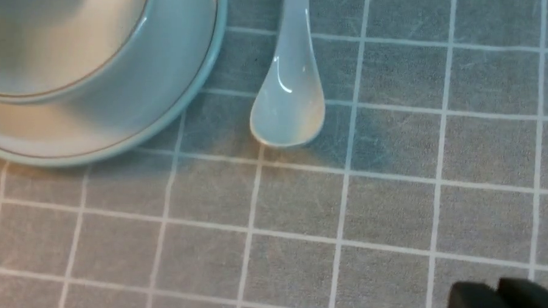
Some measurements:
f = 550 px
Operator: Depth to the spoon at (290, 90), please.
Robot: Roughly 0.298 meters
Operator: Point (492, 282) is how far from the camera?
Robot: Roughly 0.274 meters
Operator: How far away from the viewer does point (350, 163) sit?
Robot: Roughly 0.299 meters
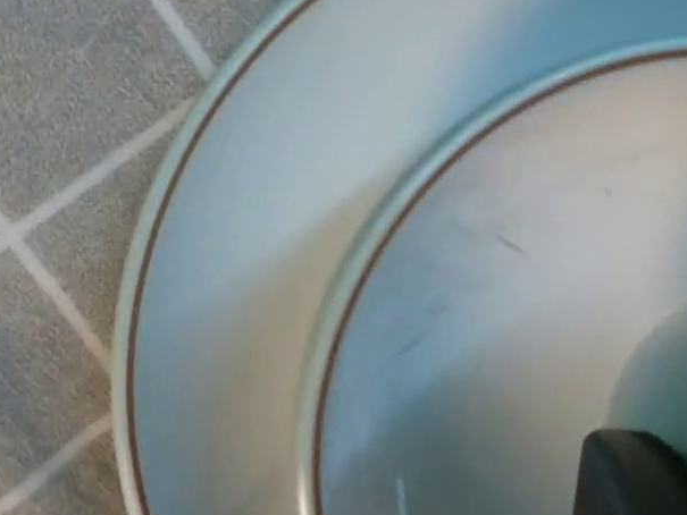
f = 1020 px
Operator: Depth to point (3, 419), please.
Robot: Roughly 0.183 meters
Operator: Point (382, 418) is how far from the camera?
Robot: Roughly 0.181 meters
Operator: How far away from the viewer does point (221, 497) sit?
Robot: Roughly 0.179 meters
